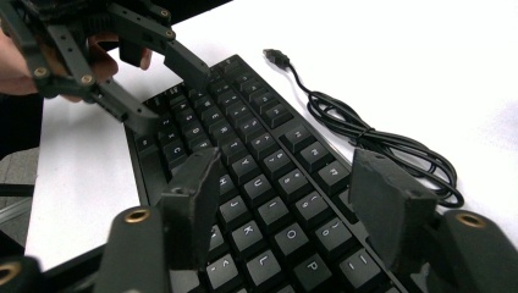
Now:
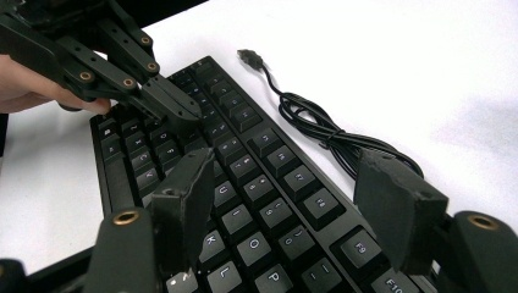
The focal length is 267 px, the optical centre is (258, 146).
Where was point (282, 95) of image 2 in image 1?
[311, 94]
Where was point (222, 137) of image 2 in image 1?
[255, 132]
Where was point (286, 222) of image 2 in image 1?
[318, 216]
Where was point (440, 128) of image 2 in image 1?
[471, 129]
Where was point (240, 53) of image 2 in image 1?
[265, 52]
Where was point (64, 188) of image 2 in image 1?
[99, 178]
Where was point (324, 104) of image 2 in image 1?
[352, 103]
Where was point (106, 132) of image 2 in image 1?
hidden
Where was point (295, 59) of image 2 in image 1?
[321, 59]
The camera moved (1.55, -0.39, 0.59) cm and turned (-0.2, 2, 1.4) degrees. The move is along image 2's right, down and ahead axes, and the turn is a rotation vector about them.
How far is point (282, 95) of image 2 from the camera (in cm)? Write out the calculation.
Same point in image 1: (311, 94)
Lens distortion: small
Without the rotation = (311, 94) rotated by (0.2, -2, -1.4) degrees = (300, 92)
Parallax in x = 300 − 282 = 18 px
Pixels from centre = 300 − 258 = 42 px
Depth = (focal length × move right − pixels from centre × move ahead) / parallax = (267 × 1.55 − 42 × 0.59) / 18 = (413.85 − 24.78) / 18 = 389.07 / 18 = 21.6 cm
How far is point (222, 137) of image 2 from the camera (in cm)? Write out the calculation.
Same point in image 1: (255, 132)
Lens distortion: small
Without the rotation = (255, 132) rotated by (0.2, -2, -1.4) degrees = (245, 131)
Parallax in x = 245 − 222 = 23 px
Pixels from centre = 245 − 258 = -13 px
Depth = (focal length × move right − pixels from centre × move ahead) / parallax = (267 × 1.55 − (-13) × 0.59) / 23 = (413.85 − (-7.67)) / 23 = 421.52 / 23 = 18.3 cm
